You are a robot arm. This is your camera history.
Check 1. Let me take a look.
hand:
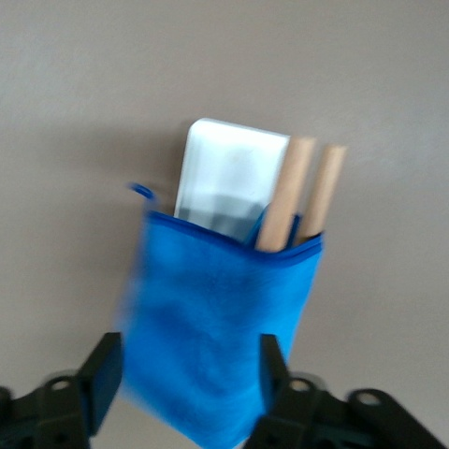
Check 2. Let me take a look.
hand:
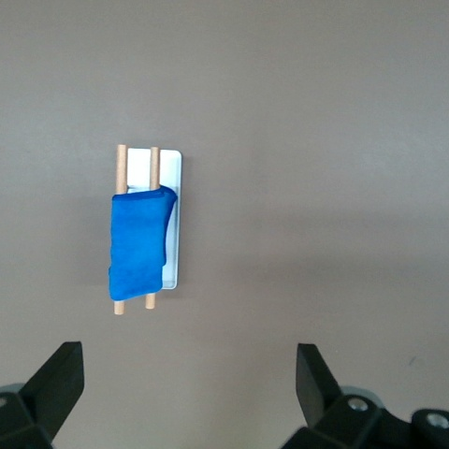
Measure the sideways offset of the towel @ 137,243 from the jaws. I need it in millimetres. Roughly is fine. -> left by 96 mm
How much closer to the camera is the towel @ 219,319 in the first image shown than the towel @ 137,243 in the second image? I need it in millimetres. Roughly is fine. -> 290 mm
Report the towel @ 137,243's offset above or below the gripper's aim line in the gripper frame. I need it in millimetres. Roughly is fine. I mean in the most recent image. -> up by 11 mm
